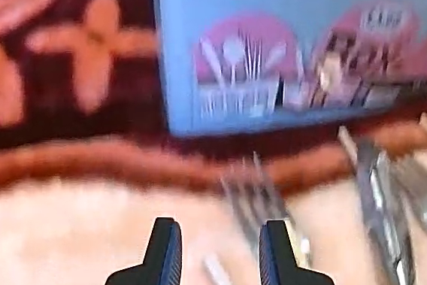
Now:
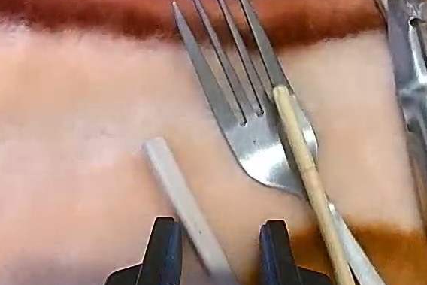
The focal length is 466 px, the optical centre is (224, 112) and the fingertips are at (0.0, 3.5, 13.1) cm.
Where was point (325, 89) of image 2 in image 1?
[315, 218]
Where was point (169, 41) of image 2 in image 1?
[217, 195]
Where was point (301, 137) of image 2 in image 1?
[300, 248]
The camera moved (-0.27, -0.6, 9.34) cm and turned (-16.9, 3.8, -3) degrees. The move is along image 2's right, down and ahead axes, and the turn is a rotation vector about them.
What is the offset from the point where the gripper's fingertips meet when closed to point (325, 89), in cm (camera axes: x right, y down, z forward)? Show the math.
Match in image 1: (315, 218)
Lens distortion: small
With the camera's turn undone = (315, 218) rotated by (16.9, -3.8, 3) degrees = (279, 82)
Disparity in x = 279 - 325 = -46 px
Pixels from centre = 279 - 224 = 55 px
Depth = (focal length * move right - pixels from centre * move ahead) / disparity = (466 * (-0.27) - 55 * 9.34) / (-46) = (-125.82 - 513.7) / (-46) = -639.52 / (-46) = 13.9 cm
Right of the camera = (x - centre x) * depth / focal length = (325 - 224) * 13.9 / 466 = 3.0 cm
Down from the camera = (y - centre y) * depth / focal length = (89 - 112) * 13.9 / 466 = -0.7 cm
Offset = (right, down, depth) - fingertips = (3.0, -0.7, 13.9) - (0.0, 3.5, 13.1) = (3.0, -4.2, 0.8) cm
If I closed now, would that point be between the fingertips? no
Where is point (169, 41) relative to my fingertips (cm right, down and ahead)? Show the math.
Match in image 1: (217, 195)
Lens distortion: small
With the camera's turn undone = (217, 195) rotated by (16.9, -3.8, 3) degrees = (185, 55)
Disparity in x = 185 - 169 = 16 px
Pixels from centre = 185 - 224 = -39 px
Depth = (focal length * move right - pixels from centre * move ahead) / disparity = (466 * (-0.27) - (-39) * 9.34) / 16 = (-125.82 - (-364.26)) / 16 = 238.44 / 16 = 14.9 cm
Right of the camera = (x - centre x) * depth / focal length = (169 - 224) * 14.9 / 466 = -1.8 cm
Down from the camera = (y - centre y) * depth / focal length = (41 - 112) * 14.9 / 466 = -2.3 cm
Offset = (right, down, depth) - fingertips = (-1.8, -2.3, 14.9) - (0.0, 3.5, 13.1) = (-1.8, -5.8, 1.8) cm
If I closed now, would that point be between the fingertips? no
